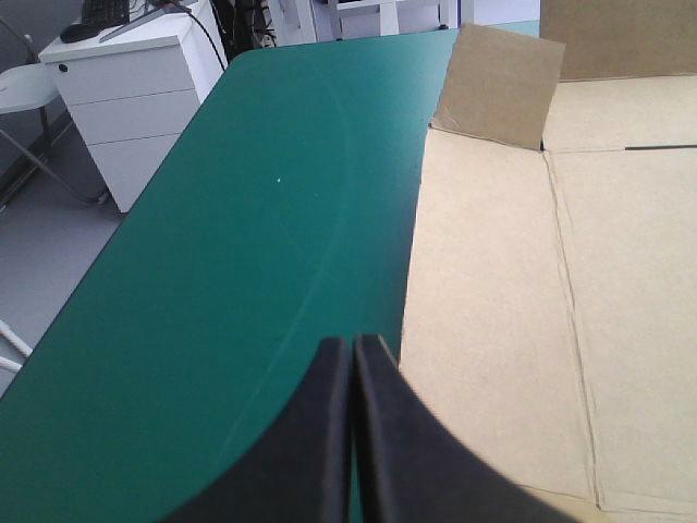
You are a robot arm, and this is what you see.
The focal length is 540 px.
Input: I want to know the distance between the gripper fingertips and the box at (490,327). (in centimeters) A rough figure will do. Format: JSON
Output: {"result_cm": 23}
